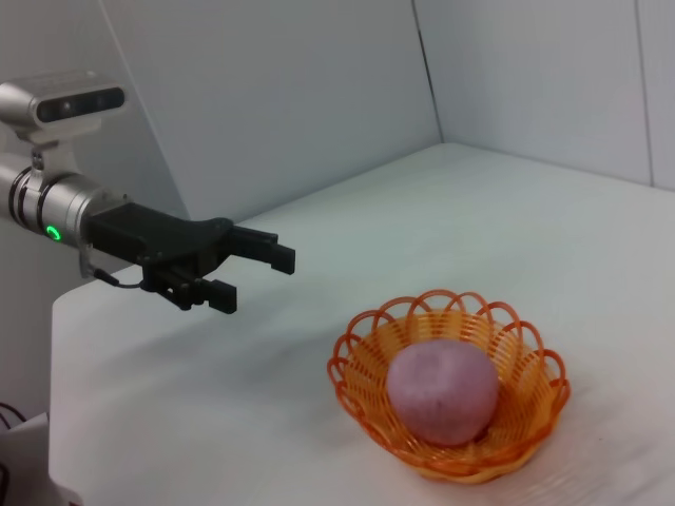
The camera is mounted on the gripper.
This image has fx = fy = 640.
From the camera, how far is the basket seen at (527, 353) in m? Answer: 0.393
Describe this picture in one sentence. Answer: A robot arm with a black gripper reaches over a white table where a round pinkish object sits in an orange woven basket.
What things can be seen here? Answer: There is a robot arm with a black gripper and a camera, an orange basket, a pinkish round object, a white table and pale wall panels.
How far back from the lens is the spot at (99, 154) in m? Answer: 1.026
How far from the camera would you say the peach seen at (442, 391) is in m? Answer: 0.356
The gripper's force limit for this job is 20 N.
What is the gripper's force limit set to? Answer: The gripper's force limit is 20 N.
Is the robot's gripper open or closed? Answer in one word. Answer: Open
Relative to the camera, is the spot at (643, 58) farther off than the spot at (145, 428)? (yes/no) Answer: Yes.
